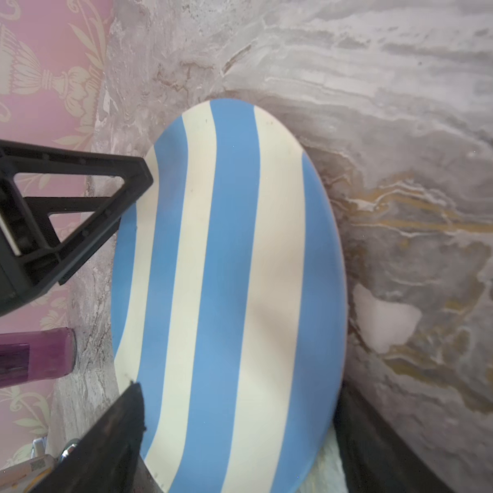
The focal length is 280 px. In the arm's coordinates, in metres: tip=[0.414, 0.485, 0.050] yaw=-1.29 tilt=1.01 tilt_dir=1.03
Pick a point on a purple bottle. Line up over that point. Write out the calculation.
Purple bottle: at (12, 358)
Where the gripper would land: (279, 383)
Error right in the picture ≈ -0.319 m
Error up in the picture ≈ -0.026 m, ignoring height (the point only appears above the landing spot because of the viewpoint)
Picture right, in the arm's axes = (cos(yaw), sin(yaw)) = (cos(-1.29), sin(-1.29)) = (0.277, -0.961)
Picture up, in the arm's axes = (-sin(yaw), cos(yaw)) = (0.961, 0.277)
Move = error right * picture right + error up * picture up = -0.319 * (0.277, -0.961) + (-0.026) * (0.961, 0.277) = (-0.113, 0.299) m
New position = tip + move = (0.414, 0.485) + (-0.113, 0.299) = (0.301, 0.784) m
Distance to move = sqrt((-0.113)^2 + 0.299^2) = 0.320 m
Lined up to begin with (within 0.02 m)? 0.320 >= 0.02, so no
